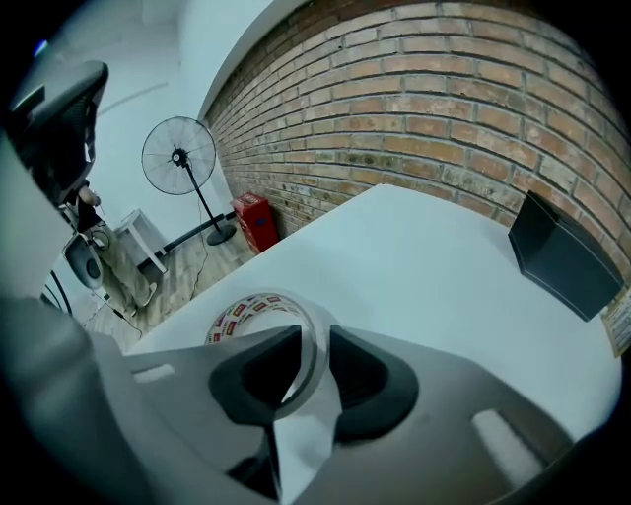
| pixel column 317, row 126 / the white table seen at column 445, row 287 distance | 0.693 metres |
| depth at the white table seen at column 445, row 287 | 0.140 metres |
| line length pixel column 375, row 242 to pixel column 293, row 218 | 0.955 metres |
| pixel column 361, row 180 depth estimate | 0.537 metres |
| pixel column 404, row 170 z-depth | 0.395 metres |
